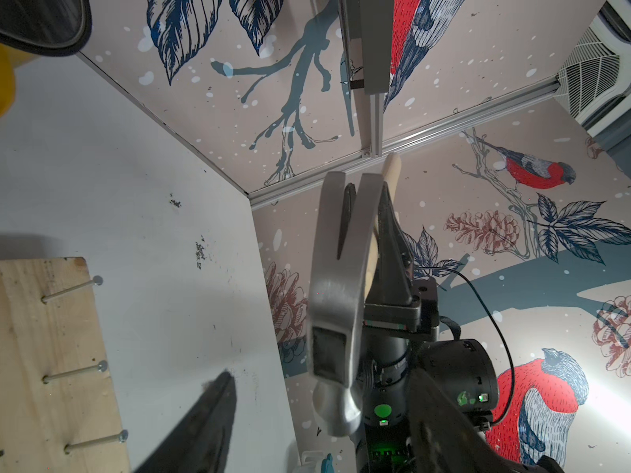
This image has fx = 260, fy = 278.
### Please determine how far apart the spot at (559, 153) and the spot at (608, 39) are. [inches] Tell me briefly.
About 69.5 inches.

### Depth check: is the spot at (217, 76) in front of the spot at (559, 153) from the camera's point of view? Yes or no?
yes

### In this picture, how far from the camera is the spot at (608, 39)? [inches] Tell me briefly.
Approximately 62.8 inches.

